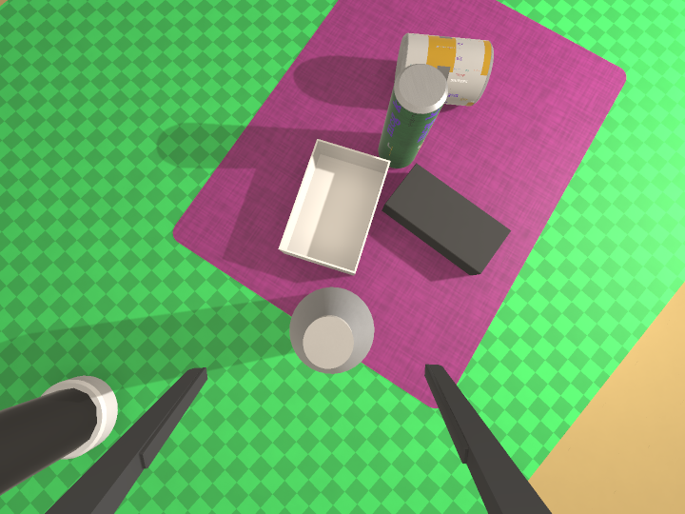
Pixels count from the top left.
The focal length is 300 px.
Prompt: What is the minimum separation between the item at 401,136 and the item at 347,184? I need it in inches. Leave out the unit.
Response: 0.3

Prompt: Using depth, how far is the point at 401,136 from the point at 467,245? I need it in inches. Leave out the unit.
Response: 6.1

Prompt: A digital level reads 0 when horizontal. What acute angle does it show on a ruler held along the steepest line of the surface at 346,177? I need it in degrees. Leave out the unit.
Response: 0

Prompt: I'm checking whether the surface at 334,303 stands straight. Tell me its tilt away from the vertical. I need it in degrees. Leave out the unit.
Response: 26

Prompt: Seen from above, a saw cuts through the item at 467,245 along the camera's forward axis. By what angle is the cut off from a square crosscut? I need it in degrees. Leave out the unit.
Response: 37

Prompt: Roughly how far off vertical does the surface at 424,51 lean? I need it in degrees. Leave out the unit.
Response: 80

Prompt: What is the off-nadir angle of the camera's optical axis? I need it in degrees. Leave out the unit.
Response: 7

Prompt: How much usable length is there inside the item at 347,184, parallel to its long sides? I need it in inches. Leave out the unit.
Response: 5.7

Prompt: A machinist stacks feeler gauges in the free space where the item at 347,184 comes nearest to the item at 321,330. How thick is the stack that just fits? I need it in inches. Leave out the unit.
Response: 0.9

